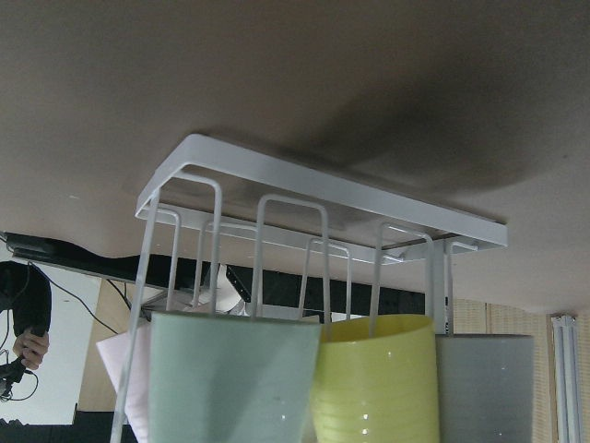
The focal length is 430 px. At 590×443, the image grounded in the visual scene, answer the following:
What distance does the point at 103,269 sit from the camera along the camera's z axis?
1.784 feet

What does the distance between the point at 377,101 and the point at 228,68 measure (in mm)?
54

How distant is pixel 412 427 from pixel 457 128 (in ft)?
0.44

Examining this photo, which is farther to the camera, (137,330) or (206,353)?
(137,330)

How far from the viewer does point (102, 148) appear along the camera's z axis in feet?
0.72

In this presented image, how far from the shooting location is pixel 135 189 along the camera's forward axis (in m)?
0.28

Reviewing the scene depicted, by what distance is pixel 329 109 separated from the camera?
0.16 metres

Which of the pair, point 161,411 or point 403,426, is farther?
point 403,426

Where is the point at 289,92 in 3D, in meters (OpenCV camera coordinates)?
(-0.002, -0.047, 0.155)

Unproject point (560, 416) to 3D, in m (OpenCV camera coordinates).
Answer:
(0.514, 0.374, 0.828)

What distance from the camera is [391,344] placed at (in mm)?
195

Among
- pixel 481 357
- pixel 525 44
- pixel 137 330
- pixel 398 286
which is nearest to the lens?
pixel 525 44

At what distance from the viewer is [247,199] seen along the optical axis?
286 mm

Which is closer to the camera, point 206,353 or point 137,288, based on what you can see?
point 206,353

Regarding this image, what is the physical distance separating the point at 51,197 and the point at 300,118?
0.765 ft

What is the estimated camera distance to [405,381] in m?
0.20

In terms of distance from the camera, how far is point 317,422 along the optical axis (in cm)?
21.2

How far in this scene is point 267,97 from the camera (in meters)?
0.16

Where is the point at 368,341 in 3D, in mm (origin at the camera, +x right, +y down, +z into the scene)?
(33, 53, 194)

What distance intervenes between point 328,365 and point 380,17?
0.485 feet

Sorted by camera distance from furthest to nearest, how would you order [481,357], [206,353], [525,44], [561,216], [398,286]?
[398,286]
[561,216]
[481,357]
[206,353]
[525,44]

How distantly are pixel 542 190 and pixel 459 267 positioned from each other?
243 millimetres
